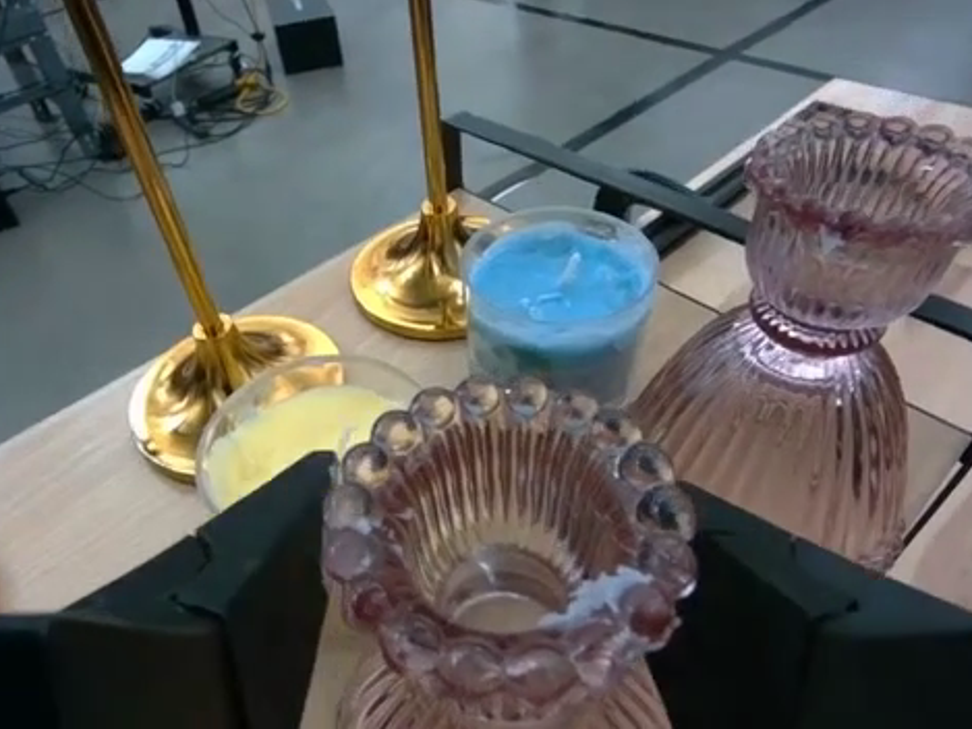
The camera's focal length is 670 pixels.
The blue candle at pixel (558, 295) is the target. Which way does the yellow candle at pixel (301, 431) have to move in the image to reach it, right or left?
right
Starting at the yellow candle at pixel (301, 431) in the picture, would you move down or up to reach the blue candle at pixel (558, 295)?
up
